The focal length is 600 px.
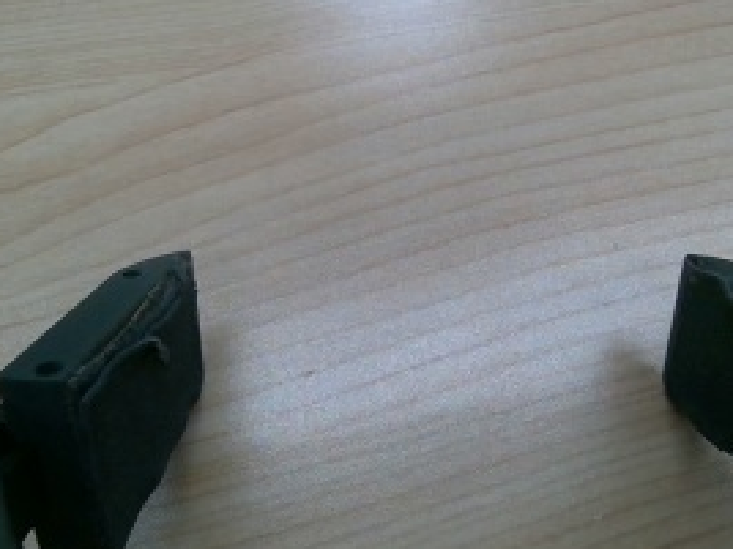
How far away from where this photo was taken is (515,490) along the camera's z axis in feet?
0.301

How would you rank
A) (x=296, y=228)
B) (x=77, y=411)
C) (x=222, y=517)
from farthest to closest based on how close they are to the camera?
(x=296, y=228)
(x=222, y=517)
(x=77, y=411)

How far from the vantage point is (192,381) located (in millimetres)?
93

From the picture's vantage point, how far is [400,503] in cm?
9.1

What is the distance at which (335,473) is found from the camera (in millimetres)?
93

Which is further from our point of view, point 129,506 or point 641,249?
point 641,249

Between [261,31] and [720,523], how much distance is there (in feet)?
0.434

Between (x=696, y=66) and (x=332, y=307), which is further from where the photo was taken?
(x=696, y=66)

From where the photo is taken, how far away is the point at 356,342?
0.103 meters

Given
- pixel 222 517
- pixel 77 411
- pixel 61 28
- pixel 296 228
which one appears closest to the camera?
pixel 77 411

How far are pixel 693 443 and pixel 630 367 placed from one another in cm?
1.5

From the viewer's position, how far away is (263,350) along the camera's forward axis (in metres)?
0.103

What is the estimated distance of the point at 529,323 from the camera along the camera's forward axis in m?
0.104

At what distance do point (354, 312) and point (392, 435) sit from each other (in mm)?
23

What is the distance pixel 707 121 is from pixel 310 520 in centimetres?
11.2

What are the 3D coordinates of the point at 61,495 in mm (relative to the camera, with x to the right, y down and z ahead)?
(-33, 24, 63)

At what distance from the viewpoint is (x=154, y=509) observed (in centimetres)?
9.1

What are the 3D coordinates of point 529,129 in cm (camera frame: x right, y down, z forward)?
(3.4, -3.0, 12.4)

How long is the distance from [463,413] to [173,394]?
4.6 centimetres

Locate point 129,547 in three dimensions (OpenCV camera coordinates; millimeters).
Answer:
(-36, 41, 89)

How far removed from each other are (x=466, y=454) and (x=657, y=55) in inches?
3.96

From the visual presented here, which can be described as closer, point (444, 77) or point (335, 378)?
point (335, 378)

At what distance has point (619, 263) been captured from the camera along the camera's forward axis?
0.359ft
